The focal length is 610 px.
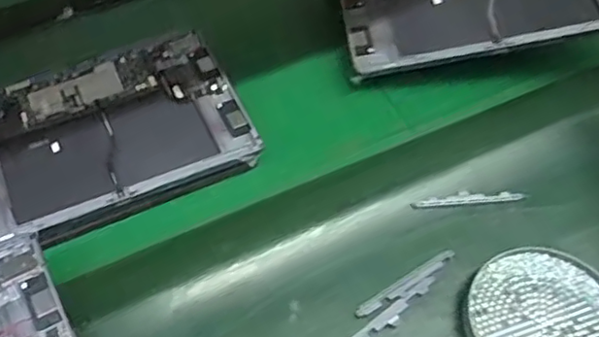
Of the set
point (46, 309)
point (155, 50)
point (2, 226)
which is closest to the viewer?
point (46, 309)

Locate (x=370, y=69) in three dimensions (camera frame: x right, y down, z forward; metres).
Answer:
(0.062, -0.089, 0.569)

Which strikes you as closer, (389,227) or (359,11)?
(389,227)

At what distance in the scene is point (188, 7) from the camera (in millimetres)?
702

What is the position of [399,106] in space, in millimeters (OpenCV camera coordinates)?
(92, -58, 593)

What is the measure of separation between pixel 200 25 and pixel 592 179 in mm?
433

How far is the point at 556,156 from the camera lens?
0.587 m

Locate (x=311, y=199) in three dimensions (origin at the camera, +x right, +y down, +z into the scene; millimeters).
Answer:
(9, 27, 527)

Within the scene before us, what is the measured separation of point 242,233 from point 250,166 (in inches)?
2.28

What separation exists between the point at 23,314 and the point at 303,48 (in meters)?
0.427

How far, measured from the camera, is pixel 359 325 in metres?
0.460

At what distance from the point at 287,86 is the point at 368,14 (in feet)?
0.345

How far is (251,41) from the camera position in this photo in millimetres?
701

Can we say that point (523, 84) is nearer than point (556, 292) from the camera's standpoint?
No

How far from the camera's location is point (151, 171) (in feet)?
1.631

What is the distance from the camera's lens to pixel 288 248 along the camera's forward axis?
487 mm

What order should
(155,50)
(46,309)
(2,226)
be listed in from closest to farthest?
(46,309) < (2,226) < (155,50)

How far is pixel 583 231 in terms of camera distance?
545 millimetres

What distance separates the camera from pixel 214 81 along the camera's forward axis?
555 mm

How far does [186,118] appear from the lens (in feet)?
1.748

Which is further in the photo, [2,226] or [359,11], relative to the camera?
[359,11]

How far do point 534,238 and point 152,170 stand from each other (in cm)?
32.3

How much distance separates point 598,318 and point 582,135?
19.2 cm
